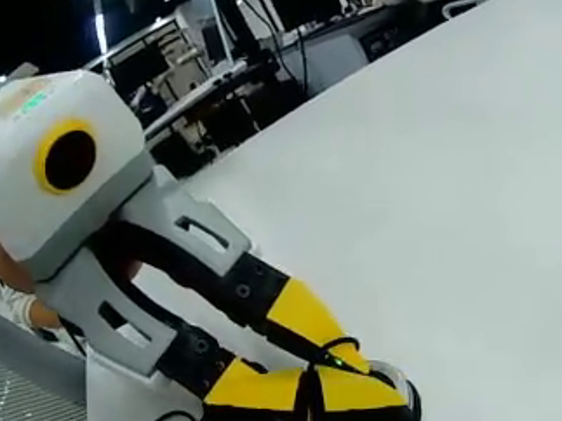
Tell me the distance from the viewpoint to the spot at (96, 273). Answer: That's 0.14 metres.
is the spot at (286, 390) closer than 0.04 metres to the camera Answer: No.
